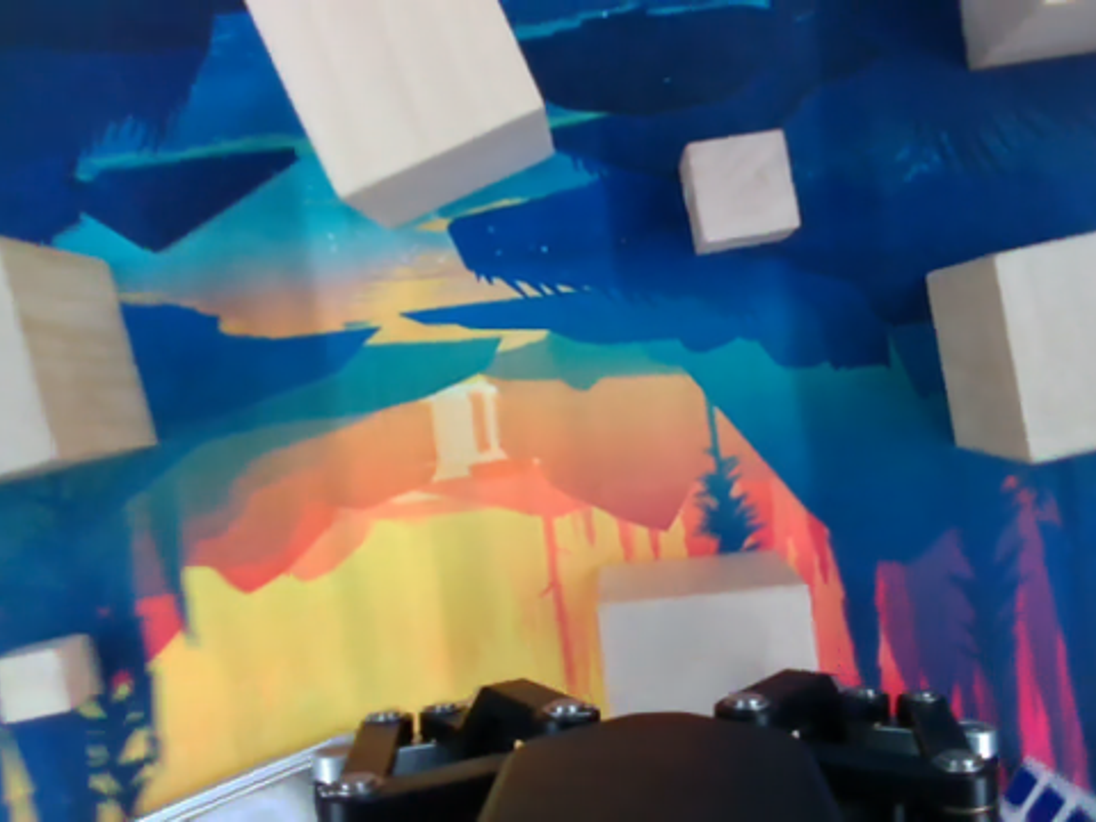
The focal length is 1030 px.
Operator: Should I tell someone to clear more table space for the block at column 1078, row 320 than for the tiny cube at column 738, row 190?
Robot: Yes.
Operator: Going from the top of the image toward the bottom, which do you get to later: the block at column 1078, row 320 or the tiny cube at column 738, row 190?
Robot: The block.
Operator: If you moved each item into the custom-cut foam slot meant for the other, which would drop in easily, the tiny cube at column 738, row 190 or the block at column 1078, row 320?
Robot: The tiny cube.
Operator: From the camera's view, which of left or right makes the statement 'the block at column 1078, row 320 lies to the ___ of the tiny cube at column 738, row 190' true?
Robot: Right.
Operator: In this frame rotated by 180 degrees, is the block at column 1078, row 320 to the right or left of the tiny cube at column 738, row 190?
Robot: Left.
